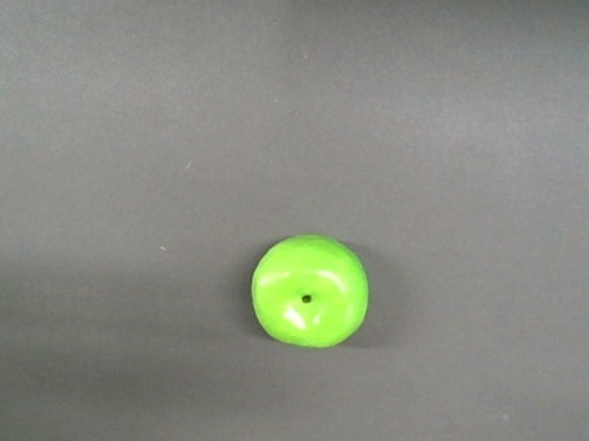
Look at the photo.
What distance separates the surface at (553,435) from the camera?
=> Approximately 45.5 cm
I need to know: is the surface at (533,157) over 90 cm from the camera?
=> No
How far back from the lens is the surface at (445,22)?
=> Approximately 42.7 cm
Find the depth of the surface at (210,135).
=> Approximately 44.2 cm
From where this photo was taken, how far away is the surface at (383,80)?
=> Approximately 43.3 cm
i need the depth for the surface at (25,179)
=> Approximately 45.1 cm
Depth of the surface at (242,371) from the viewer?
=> Approximately 46.0 cm
